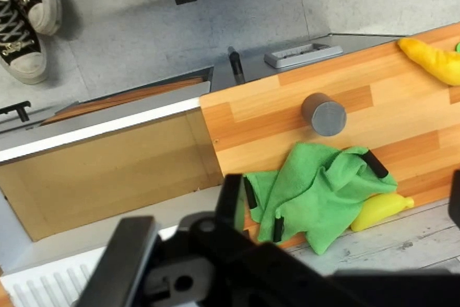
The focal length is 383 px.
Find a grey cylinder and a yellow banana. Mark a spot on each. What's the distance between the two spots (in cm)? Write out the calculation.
Grey cylinder: pixel (328, 117), depth ≈ 46.2 cm
Yellow banana: pixel (380, 210), depth ≈ 53.8 cm
Offset across the image ≈ 14.9 cm
Depth offset = 53.8 - 46.2 = 7.6 cm
Total distance = sqrt(offset across the image^2 + depth offset^2) = sqrt(14.9^2 + 7.6^2) = 16.7 cm
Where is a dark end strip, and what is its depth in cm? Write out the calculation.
Position in the image: (374, 164)
Edges: (365, 153), (385, 176)
Size in pixels = sqrt((385 - 365)^2 + (176 - 153)^2) = 30 px
Physical size ≈ 4.0 cm
Depth = focal length * physical size / size in pixels = 383 * 4.0 / 30 = 51.1 cm
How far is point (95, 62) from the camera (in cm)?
98.0
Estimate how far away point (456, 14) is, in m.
1.041
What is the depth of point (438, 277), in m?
0.095
